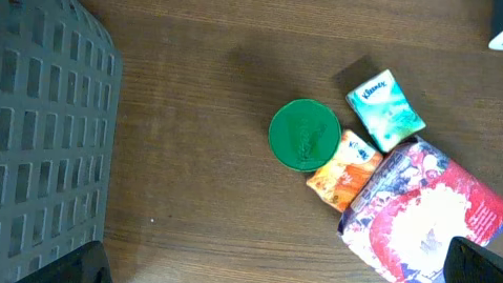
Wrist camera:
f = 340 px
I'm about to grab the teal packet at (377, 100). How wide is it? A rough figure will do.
0.05 m
